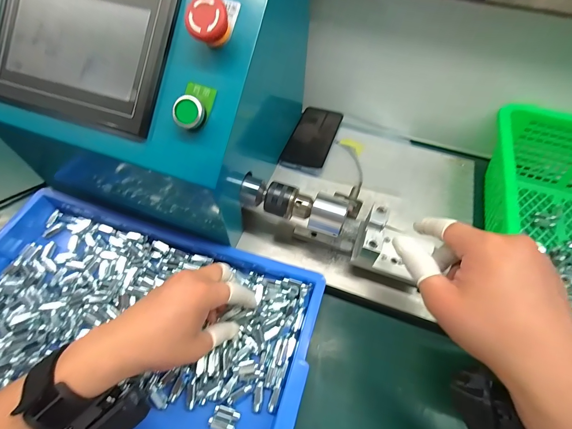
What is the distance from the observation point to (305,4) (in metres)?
0.410

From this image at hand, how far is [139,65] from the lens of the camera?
0.944 feet

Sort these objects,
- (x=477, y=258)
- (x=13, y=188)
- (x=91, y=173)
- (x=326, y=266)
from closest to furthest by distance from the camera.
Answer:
1. (x=477, y=258)
2. (x=326, y=266)
3. (x=91, y=173)
4. (x=13, y=188)

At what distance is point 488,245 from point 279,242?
0.839 ft

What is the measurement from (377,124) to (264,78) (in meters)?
0.238

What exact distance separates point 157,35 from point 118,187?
0.838 feet

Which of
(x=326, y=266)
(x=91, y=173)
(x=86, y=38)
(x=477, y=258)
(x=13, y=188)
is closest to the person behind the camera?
(x=477, y=258)

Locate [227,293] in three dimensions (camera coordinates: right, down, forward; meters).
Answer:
(-0.059, 0.079, 0.302)

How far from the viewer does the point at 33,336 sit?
13.61 inches

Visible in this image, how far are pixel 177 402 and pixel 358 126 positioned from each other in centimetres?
50.2

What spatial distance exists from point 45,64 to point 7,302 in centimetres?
28.0

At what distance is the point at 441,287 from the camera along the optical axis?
0.225m

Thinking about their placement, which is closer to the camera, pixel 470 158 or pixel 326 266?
pixel 326 266

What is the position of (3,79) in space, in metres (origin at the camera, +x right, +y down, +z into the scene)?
(-0.299, -0.143, 0.318)

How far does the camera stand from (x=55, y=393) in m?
0.230

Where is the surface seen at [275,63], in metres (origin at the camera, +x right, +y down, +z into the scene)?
(-0.016, -0.228, 0.453)

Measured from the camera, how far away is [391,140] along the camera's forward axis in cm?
54.3

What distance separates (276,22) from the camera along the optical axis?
41.4 cm

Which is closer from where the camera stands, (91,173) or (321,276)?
(321,276)

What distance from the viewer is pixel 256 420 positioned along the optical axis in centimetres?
32.0

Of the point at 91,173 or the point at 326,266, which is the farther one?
the point at 91,173

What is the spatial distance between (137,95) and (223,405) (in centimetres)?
33.1

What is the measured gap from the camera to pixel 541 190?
19.67 inches
